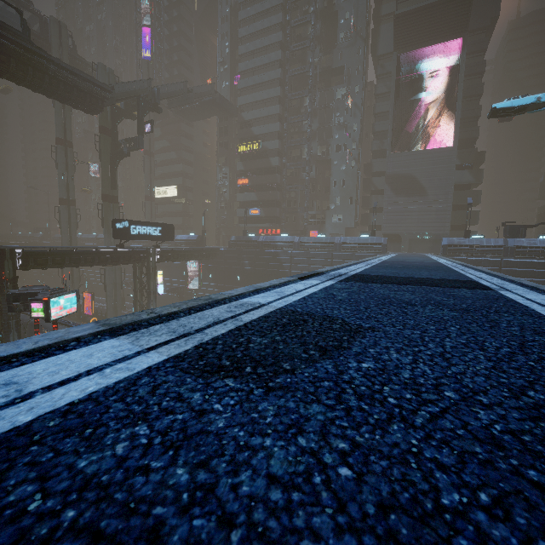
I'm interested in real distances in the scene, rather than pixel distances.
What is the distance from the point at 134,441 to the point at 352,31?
57.9m

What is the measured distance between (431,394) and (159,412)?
4.30 ft

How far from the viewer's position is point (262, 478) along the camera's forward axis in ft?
2.84

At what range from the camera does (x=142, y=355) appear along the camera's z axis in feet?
5.80

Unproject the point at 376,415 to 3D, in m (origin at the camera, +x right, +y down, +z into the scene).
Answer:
(0.46, 0.63, 1.20)

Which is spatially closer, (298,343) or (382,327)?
(298,343)

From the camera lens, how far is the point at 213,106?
50781 millimetres

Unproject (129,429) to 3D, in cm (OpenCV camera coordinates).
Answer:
(-56, 62, 107)

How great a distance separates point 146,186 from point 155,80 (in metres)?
25.9

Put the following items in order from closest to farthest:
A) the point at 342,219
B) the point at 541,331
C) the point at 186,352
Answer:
1. the point at 186,352
2. the point at 541,331
3. the point at 342,219

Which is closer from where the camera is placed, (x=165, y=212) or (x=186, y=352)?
(x=186, y=352)

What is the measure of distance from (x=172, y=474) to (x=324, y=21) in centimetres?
6593

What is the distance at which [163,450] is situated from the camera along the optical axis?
971 millimetres

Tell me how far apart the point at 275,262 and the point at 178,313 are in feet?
125

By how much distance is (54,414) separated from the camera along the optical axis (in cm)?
115

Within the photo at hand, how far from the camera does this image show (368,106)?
5588 centimetres

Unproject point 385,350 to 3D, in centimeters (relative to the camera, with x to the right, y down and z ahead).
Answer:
(81, 56, 196)

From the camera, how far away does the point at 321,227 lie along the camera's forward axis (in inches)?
1965

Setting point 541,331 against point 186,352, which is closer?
point 186,352

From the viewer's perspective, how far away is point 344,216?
157 feet

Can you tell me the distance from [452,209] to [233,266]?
116 ft

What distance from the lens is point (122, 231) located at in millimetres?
27406

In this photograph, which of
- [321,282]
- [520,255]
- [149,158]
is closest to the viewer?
[321,282]
